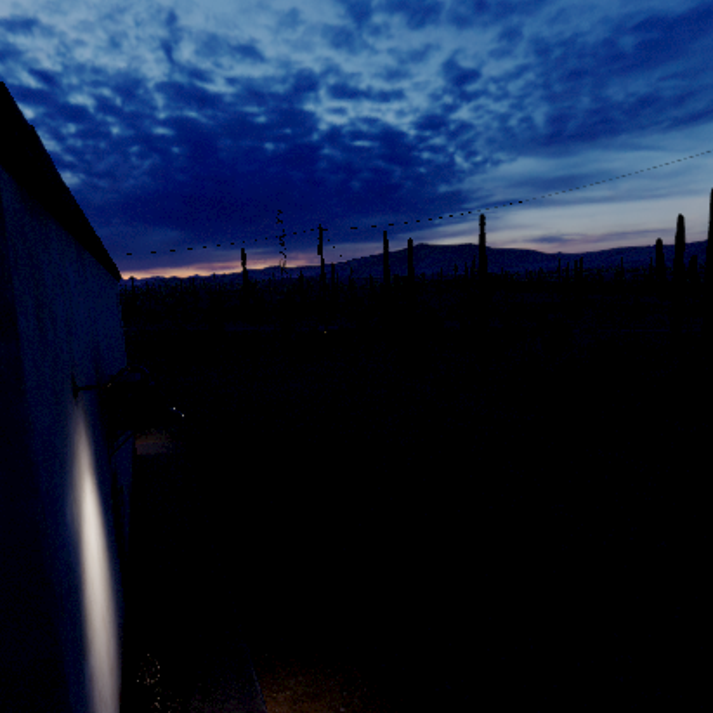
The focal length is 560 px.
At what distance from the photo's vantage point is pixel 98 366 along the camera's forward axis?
5940 millimetres

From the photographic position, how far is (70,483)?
323 cm

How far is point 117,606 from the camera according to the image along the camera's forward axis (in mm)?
5198

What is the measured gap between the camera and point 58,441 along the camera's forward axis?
2.97 m

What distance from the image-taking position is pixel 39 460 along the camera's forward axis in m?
2.43

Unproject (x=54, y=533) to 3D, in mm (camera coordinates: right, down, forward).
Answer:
(-1469, 862, 2599)

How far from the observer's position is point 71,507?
10.5 ft

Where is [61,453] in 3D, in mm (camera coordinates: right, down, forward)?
(-1670, 551, 3041)

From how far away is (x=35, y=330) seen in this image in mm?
2686

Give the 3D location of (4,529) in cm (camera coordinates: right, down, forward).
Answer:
(-155, 76, 234)

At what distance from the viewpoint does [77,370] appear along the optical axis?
163 inches

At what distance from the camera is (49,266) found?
335cm
